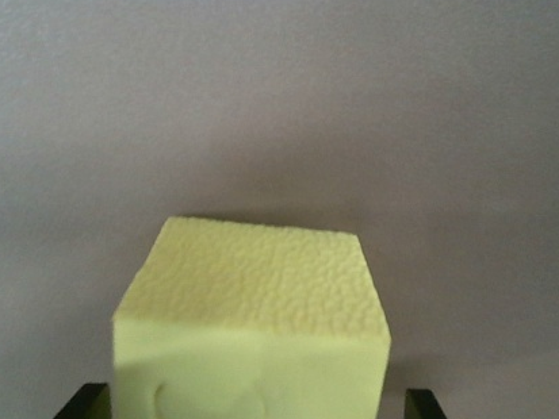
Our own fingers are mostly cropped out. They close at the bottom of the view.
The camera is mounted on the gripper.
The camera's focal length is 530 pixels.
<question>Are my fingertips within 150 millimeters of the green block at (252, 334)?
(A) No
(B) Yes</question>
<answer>B</answer>
